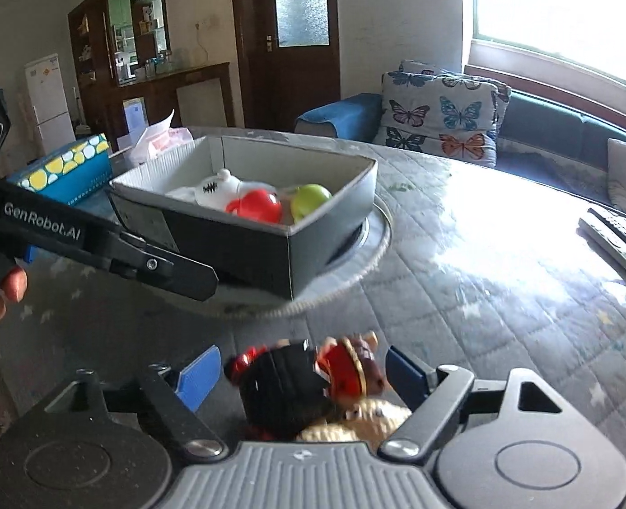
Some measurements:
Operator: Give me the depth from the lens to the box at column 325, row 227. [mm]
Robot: 296 mm.
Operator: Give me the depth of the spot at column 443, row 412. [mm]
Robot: 67 mm.
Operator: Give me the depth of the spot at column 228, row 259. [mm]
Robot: 303 mm.
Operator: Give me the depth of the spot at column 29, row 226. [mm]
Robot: 90 mm.
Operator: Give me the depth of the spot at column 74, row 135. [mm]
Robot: 3265 mm.
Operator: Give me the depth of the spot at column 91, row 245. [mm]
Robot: 107 mm.
